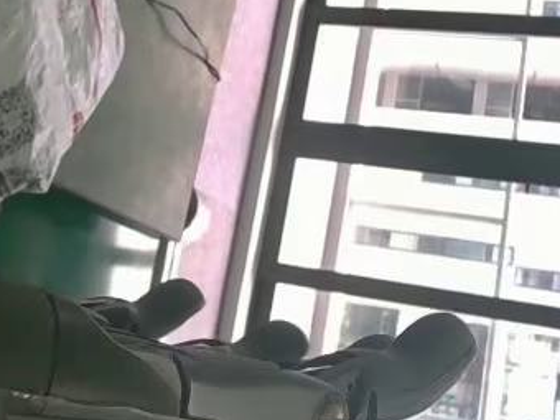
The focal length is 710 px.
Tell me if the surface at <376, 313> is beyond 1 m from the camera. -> yep
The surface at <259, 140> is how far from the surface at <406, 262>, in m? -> 0.74 m
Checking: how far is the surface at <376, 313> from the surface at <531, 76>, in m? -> 1.10 m
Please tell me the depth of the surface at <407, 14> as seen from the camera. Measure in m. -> 2.94 m
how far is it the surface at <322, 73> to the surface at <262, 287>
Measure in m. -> 0.94 m
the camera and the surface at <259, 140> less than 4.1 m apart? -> yep
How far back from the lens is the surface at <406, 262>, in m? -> 2.75 m
